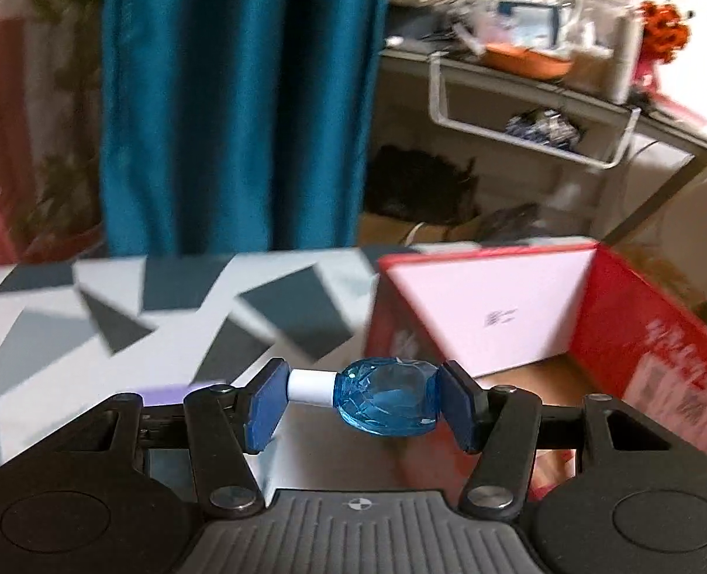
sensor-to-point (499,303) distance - 13.0 inches
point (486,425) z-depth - 3.7 inches
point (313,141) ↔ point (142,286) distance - 10.2 inches
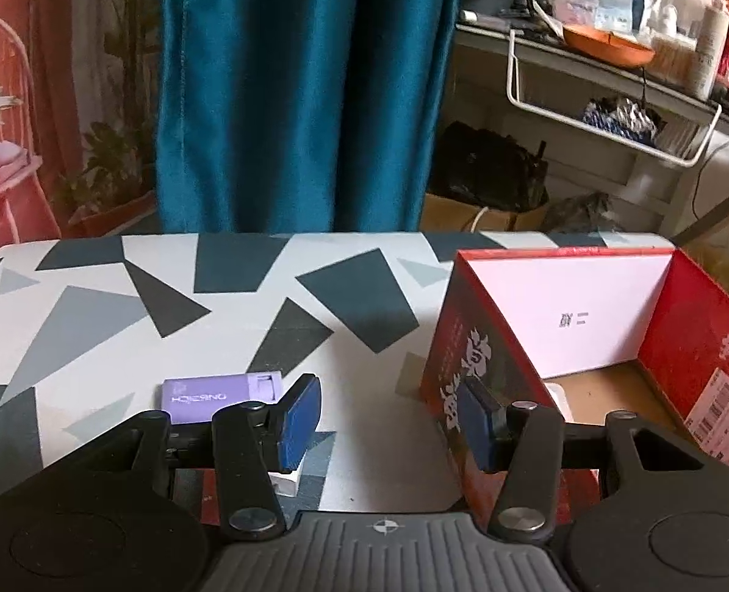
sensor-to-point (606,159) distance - 41.7 inches
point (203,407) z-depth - 11.1 inches
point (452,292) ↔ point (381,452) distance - 4.6 inches
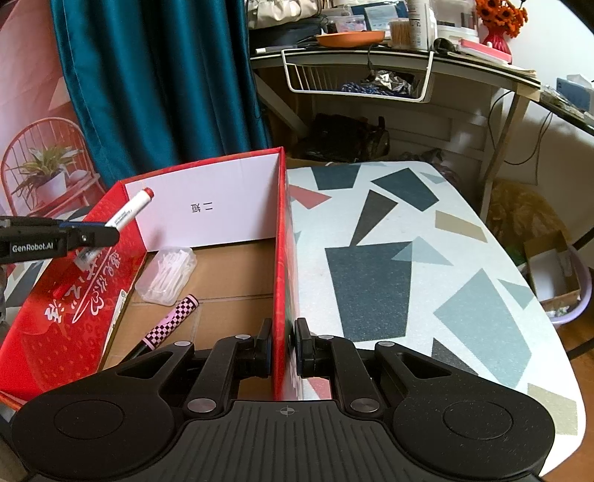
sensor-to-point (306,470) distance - 1.5 inches
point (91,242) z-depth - 7.5 inches
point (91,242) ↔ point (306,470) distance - 9.0 inches
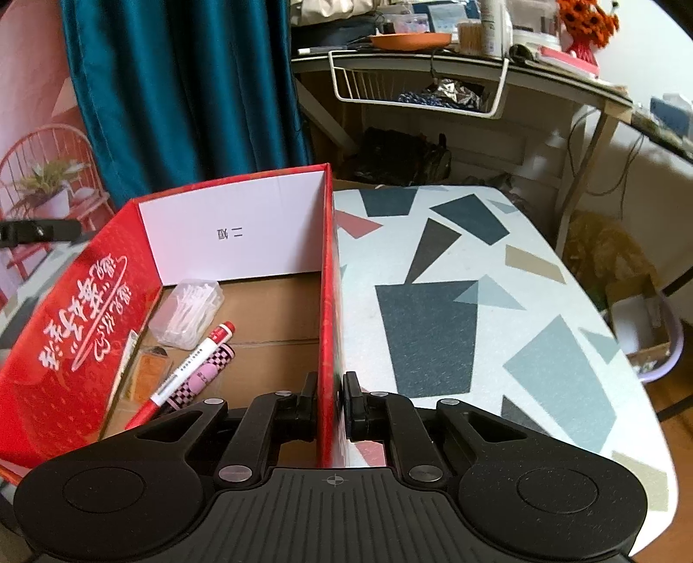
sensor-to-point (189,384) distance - 9.7 inches
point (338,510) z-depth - 1.8 inches
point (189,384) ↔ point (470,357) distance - 9.5 inches
